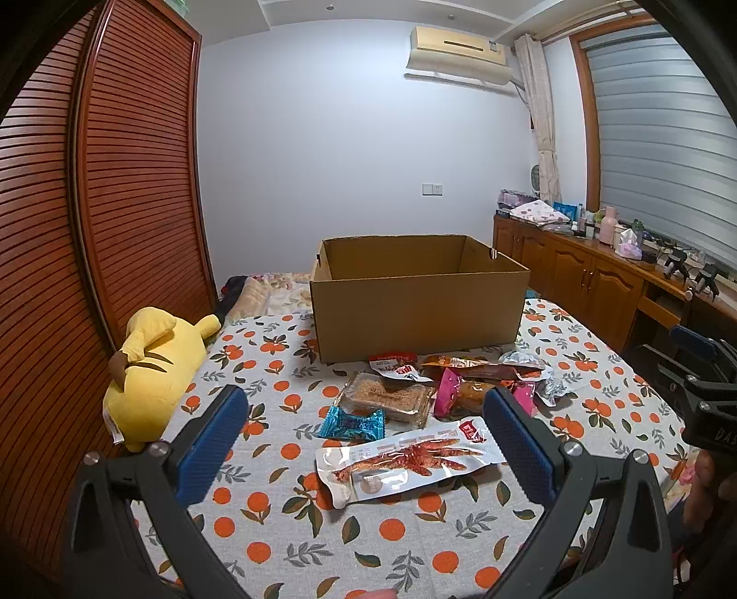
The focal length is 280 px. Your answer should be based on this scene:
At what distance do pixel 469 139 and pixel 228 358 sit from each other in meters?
2.34

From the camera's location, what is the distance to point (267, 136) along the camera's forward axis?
1761mm

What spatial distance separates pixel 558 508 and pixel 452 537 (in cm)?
18.3

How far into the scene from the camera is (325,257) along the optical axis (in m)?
0.52

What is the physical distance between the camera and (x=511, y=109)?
1797 mm

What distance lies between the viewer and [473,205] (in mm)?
2165

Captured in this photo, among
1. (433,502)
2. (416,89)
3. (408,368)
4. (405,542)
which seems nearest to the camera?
(405,542)

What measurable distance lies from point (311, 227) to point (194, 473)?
86.18 inches

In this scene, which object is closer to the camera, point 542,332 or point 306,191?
point 542,332

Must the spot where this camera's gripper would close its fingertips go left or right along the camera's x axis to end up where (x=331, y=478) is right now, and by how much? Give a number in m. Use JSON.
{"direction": "left", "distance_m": 0.030}

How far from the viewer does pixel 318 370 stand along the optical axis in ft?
1.22

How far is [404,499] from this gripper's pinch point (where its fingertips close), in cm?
15.1

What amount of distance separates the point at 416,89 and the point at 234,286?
6.390ft

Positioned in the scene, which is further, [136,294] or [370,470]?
[136,294]

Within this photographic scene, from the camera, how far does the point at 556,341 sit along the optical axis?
399 millimetres

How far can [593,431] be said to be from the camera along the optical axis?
224mm

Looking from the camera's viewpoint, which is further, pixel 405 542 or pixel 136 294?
pixel 136 294

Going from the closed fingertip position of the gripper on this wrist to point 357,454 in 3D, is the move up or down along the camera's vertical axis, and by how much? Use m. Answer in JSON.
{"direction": "down", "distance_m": 0.100}

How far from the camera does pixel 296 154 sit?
1.86 meters

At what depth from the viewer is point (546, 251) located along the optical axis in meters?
1.58

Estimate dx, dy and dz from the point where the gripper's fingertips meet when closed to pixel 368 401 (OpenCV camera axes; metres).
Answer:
(0.003, 0.067, 0.163)

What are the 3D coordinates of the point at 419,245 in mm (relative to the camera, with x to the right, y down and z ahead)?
(108, -122, 558)

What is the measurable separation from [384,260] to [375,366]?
262 millimetres

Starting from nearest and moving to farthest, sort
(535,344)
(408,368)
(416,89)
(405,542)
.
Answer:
(405,542) < (408,368) < (535,344) < (416,89)

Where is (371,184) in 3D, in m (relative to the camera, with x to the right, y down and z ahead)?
(0.040, -0.922, 2.028)

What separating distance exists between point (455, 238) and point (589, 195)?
1.77 meters

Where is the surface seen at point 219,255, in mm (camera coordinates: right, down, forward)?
(-1215, -418, 2108)
